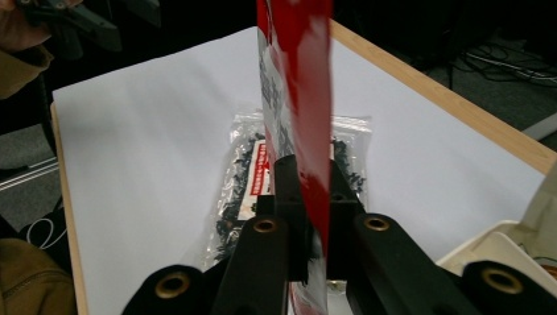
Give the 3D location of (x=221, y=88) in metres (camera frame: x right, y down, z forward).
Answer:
(-0.096, -0.115, 0.479)

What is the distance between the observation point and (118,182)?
0.362 m

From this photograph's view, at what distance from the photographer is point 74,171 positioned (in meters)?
0.377

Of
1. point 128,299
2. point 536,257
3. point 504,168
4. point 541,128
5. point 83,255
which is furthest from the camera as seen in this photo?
point 541,128

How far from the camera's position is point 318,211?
6.7cm

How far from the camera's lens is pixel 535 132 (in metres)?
1.238

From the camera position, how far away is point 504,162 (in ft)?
1.175

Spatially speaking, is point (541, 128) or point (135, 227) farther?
point (541, 128)

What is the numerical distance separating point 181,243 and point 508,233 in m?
0.315

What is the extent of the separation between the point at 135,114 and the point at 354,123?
33.3 centimetres

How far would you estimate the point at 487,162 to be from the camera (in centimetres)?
35.9

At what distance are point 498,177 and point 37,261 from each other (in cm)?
54.8

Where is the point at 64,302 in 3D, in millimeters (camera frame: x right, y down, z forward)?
(-223, 151, 294)

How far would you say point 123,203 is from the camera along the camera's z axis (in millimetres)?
342

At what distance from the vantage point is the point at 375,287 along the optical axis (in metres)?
0.060

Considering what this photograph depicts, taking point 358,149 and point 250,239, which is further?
point 358,149

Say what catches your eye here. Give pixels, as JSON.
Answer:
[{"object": "red packet", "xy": [298, 85]}]

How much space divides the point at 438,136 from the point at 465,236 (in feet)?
0.481
